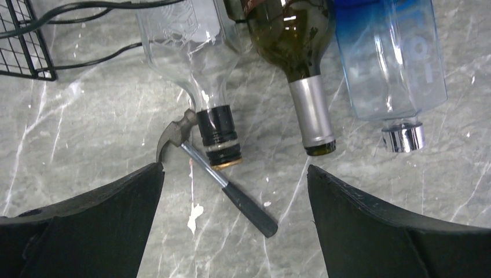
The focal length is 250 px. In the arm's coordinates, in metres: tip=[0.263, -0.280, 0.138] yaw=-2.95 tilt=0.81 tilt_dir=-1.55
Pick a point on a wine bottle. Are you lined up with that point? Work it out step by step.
Wine bottle: at (290, 24)
Spot straight below the gripper: (226, 156)
Gap right in the picture ~ 0.050 m
Gap up in the picture ~ 0.103 m
Picture right, in the arm's axes = (cos(yaw), sin(yaw)) = (cos(-2.95), sin(-2.95)) = (-0.982, -0.190)
Picture up, in the arm's axes = (-sin(yaw), cos(yaw)) = (0.190, -0.982)
Move = gap right * picture right + gap up * picture up = 0.050 * (-0.982, -0.190) + 0.103 * (0.190, -0.982) = (-0.030, -0.111) m
New position = tip + move = (0.263, -0.280) + (-0.030, -0.111) = (0.233, -0.391) m
Distance to move = sqrt((-0.030)**2 + (-0.111)**2) = 0.115 m
Lined up (within 0.02 m)? 0.115 >= 0.02, so no
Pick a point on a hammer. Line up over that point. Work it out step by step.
Hammer: at (176, 134)
Spot straight below the gripper: (226, 156)
Gap right in the picture ~ -0.044 m
Gap up in the picture ~ 0.014 m
Picture right, in the arm's axes = (cos(yaw), sin(yaw)) = (cos(-2.95), sin(-2.95)) = (-0.982, -0.190)
Picture up, in the arm's axes = (-sin(yaw), cos(yaw)) = (0.190, -0.982)
Move = gap right * picture right + gap up * picture up = -0.044 * (-0.982, -0.190) + 0.014 * (0.190, -0.982) = (0.046, -0.005) m
New position = tip + move = (0.263, -0.280) + (0.046, -0.005) = (0.309, -0.285) m
Distance to move = sqrt(0.046**2 + (-0.005)**2) = 0.046 m
Lined up to begin with (within 0.02 m)? 0.046 >= 0.02, so no
